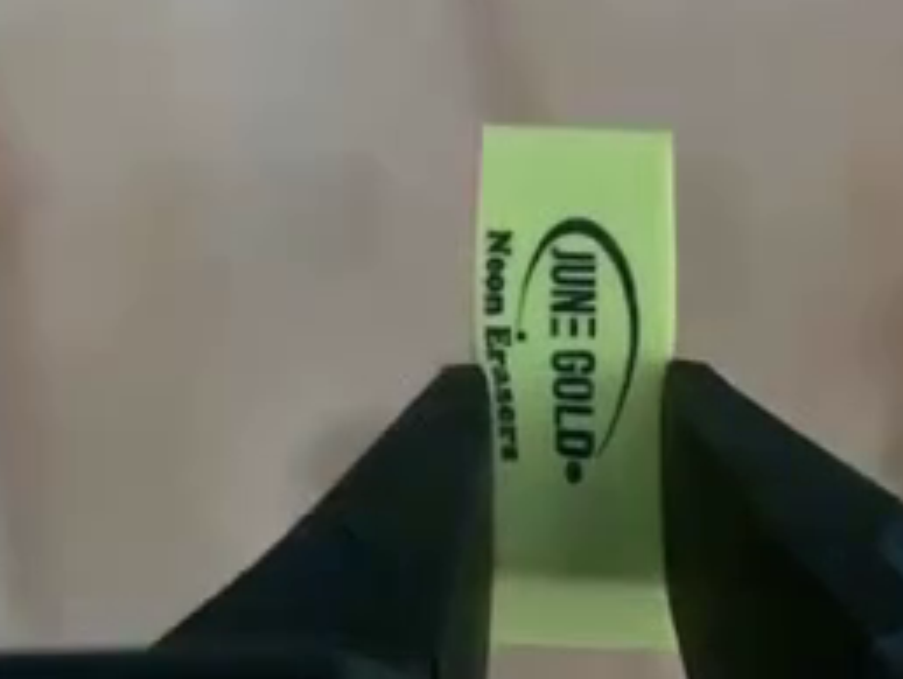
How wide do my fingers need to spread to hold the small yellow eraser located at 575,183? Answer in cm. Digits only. 1.5
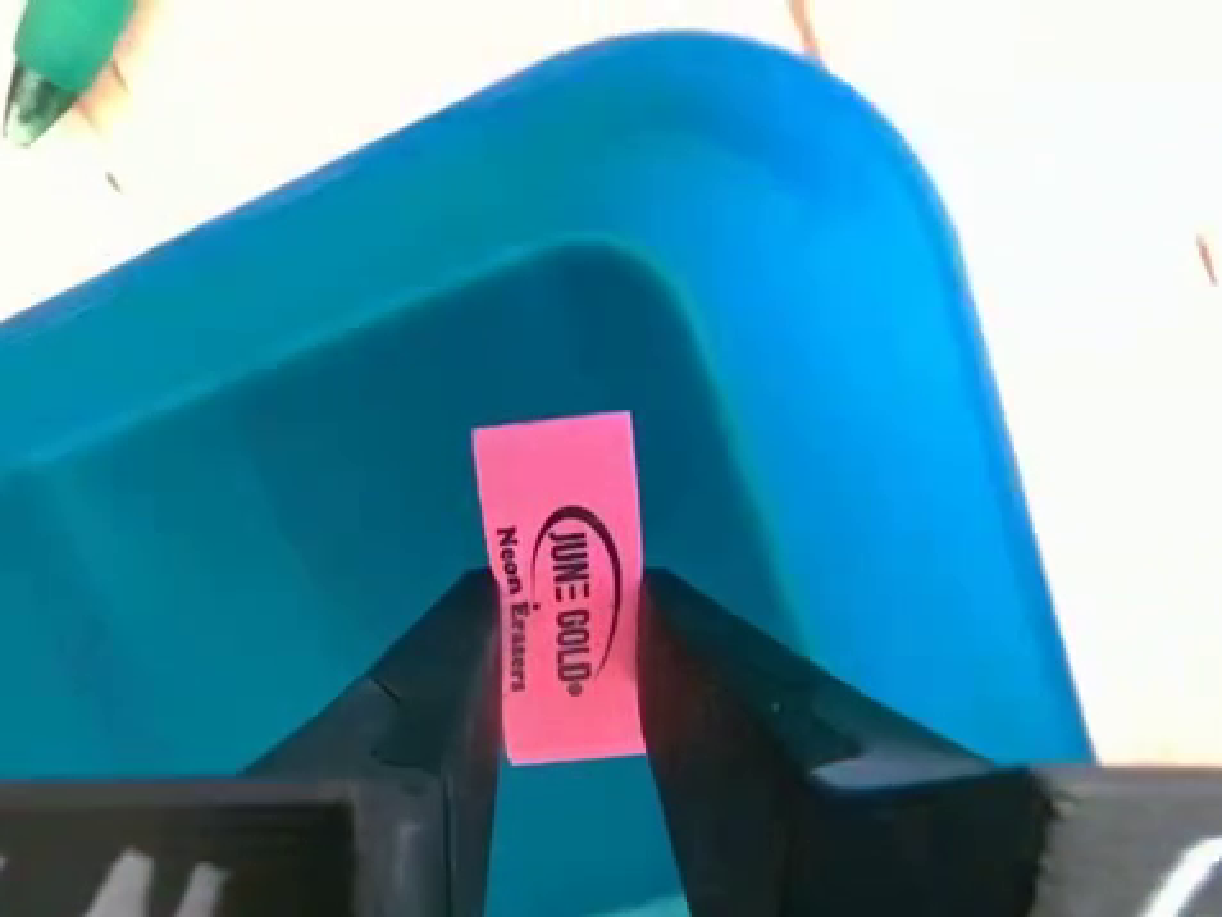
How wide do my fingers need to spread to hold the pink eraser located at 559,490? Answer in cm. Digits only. 1.6
